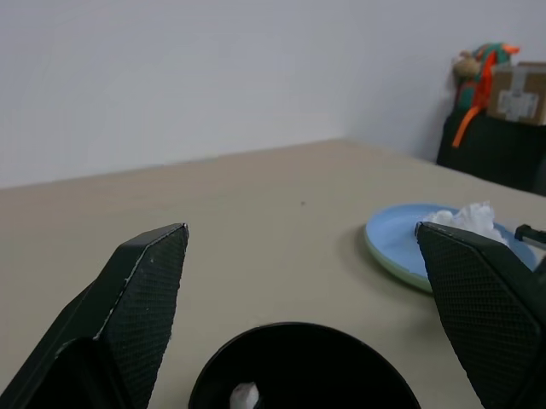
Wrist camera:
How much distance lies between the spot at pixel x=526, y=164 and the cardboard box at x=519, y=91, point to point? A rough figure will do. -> approximately 20cm
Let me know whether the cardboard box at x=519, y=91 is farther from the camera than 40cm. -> yes
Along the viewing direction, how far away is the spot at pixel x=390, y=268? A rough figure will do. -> approximately 36cm
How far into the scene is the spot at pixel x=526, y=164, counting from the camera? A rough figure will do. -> approximately 92cm
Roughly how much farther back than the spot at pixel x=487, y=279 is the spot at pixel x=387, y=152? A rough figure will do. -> approximately 79cm
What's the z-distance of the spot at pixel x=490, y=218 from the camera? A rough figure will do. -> approximately 36cm
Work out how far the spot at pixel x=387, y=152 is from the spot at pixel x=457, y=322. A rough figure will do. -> approximately 84cm
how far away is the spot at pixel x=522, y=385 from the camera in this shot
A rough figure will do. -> approximately 6cm
